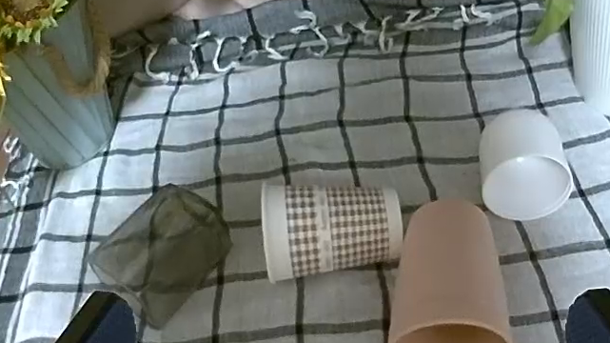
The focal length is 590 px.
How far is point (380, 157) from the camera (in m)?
0.482
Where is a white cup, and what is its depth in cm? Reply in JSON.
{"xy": [524, 165], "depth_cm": 38.9}
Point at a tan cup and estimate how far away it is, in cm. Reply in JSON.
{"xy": [451, 292], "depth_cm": 31.2}
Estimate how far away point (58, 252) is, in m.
0.443
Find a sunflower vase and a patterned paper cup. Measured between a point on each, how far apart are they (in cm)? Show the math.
Sunflower vase: at (56, 91), depth: about 45.9 cm
Patterned paper cup: at (332, 232), depth: about 37.2 cm
Difference across the image: about 25.9 cm
Depth difference = 45.9 - 37.2 = 8.7 cm
Total distance = sqrt(difference across the image^2 + depth difference^2) = sqrt(25.9^2 + 8.7^2) = 27.3 cm
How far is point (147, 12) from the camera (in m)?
0.595
